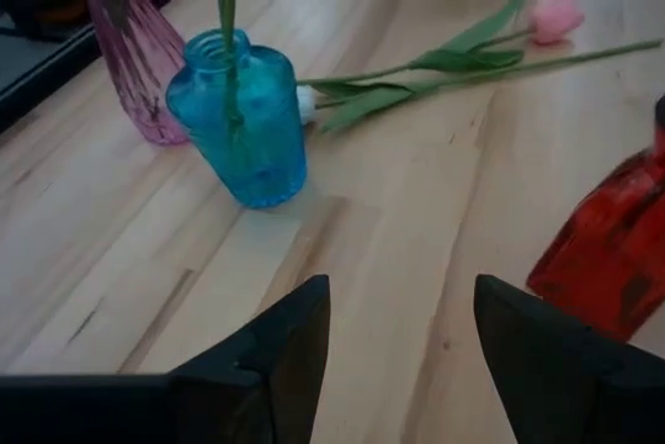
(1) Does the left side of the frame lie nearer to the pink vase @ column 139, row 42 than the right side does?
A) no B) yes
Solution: B) yes
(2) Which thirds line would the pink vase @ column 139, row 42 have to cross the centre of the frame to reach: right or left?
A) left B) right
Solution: B) right
